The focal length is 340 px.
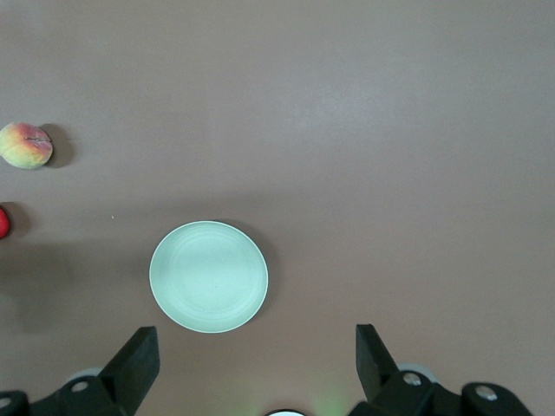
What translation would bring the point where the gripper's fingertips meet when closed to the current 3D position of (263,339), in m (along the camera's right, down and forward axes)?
(-0.022, 0.203, 0.514)

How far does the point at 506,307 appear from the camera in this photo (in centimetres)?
65.8

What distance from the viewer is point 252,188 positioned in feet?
2.040

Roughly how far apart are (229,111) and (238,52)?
0.101 m

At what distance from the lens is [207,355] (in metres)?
0.686

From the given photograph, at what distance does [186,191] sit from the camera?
62.5 cm

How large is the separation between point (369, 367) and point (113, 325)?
0.688m

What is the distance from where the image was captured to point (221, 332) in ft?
2.141

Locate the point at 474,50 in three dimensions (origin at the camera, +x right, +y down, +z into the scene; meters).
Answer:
(0.336, -0.273, 0.572)

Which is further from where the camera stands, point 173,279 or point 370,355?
point 173,279

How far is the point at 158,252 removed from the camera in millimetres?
627

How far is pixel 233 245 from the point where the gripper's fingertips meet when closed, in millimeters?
476

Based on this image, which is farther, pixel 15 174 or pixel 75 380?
pixel 15 174

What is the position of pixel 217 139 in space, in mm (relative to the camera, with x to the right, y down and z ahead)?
(-113, -126, 607)

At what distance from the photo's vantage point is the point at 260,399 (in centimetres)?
70.3

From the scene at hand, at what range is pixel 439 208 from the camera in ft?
2.045

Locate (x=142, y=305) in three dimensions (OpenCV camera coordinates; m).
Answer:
(-0.274, 0.192, 0.668)

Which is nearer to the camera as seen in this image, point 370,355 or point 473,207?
point 370,355

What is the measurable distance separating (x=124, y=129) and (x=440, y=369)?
77.9 centimetres

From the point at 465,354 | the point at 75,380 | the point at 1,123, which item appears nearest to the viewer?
the point at 75,380

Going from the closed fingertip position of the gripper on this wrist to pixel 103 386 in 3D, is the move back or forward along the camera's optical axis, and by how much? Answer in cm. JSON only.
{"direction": "back", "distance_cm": 5.9}

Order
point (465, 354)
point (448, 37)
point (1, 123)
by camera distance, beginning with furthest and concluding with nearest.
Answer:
point (465, 354) → point (1, 123) → point (448, 37)

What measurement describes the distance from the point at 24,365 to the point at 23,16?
2.207ft

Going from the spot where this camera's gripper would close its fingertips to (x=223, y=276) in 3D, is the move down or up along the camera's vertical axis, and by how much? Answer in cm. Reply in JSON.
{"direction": "down", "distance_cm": 6.8}

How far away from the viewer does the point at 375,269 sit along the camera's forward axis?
25.47 inches

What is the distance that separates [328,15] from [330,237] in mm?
389

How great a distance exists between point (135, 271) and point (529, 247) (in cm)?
76.1
